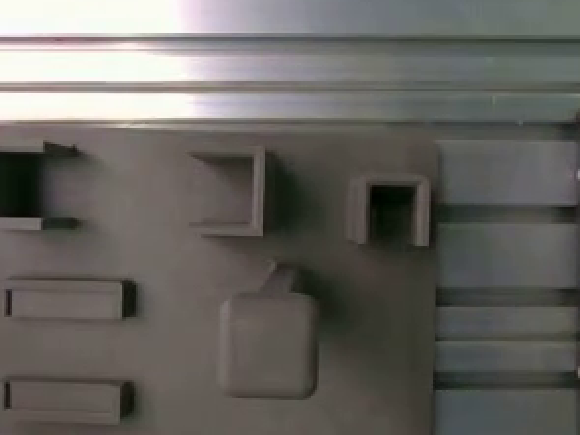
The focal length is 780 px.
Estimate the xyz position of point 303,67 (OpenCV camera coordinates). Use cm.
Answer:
(0.7, -7.1, 37.3)

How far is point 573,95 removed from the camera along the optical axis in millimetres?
366

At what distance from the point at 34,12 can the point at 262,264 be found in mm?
164

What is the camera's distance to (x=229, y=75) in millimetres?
375

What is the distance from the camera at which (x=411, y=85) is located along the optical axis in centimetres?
37.0

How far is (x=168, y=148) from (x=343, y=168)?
8.3 centimetres

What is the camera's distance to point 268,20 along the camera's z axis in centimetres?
37.3

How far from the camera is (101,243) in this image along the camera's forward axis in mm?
371

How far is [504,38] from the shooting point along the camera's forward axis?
36.7 cm

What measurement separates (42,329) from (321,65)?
0.182 m

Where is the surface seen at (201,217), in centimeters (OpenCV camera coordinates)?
(-4.1, 0.0, 36.8)

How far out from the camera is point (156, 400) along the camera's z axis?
0.371 meters

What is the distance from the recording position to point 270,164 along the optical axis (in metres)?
0.344

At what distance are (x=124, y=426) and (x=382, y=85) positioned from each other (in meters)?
0.202

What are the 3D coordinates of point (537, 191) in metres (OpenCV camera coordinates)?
(0.119, -0.012, 0.368)

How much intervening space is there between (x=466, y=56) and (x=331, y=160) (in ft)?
0.269

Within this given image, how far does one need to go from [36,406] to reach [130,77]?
0.160 m

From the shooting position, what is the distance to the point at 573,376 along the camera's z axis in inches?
14.50
